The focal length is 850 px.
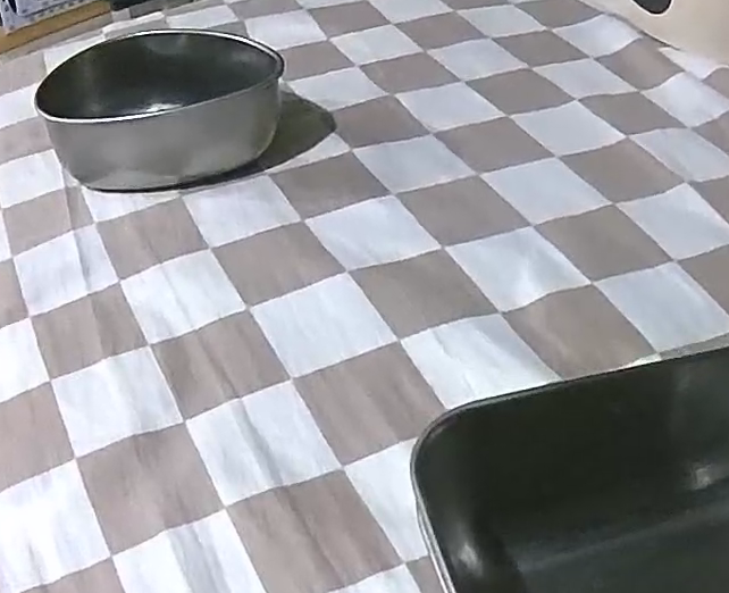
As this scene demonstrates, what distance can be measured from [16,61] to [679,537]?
18.24 inches

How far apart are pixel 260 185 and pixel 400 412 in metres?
0.14

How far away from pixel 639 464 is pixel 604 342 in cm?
8.6

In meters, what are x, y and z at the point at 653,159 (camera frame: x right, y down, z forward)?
(0.128, -0.066, 0.371)

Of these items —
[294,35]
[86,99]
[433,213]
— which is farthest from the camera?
[294,35]

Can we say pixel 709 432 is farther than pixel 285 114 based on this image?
No

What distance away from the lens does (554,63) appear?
1.449 feet

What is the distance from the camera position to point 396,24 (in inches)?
18.99

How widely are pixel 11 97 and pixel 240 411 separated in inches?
11.48

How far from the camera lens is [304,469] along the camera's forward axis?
258 millimetres

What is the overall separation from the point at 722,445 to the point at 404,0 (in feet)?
1.25

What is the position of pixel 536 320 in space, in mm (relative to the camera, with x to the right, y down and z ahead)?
(61, 8, 299)

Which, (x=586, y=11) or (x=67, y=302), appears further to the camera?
(x=586, y=11)

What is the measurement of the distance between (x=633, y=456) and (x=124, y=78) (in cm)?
30.8

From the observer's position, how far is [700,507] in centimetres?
21.4

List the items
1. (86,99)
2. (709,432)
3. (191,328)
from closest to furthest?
(709,432) < (191,328) < (86,99)

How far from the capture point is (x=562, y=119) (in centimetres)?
39.8

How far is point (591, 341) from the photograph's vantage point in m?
0.29

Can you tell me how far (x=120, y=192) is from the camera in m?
0.38

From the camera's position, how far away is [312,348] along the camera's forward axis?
11.64 inches

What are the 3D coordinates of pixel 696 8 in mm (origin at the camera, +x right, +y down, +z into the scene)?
(174, -170, 434)

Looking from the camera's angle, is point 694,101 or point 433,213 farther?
point 694,101

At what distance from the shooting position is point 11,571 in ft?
0.79
